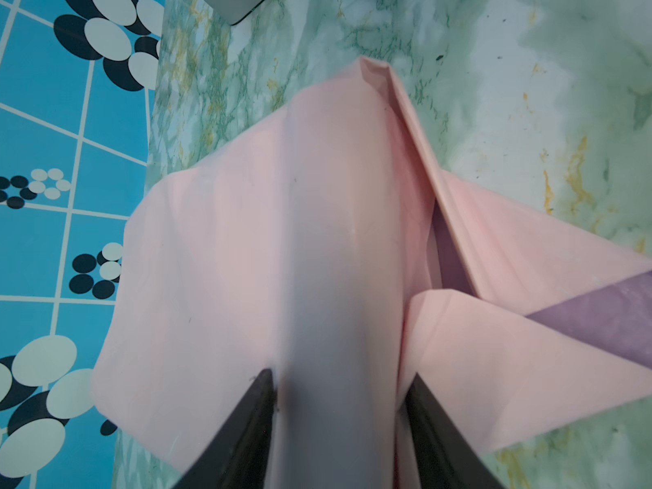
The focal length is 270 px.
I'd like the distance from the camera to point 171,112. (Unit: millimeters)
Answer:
approximately 373 millimeters
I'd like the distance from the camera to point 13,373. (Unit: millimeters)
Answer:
approximately 342 millimeters
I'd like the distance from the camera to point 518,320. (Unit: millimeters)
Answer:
approximately 101 millimeters
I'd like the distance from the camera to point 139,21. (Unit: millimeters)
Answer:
approximately 441 millimeters
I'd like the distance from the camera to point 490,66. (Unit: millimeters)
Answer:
approximately 129 millimeters
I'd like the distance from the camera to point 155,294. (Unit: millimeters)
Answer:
approximately 156 millimeters
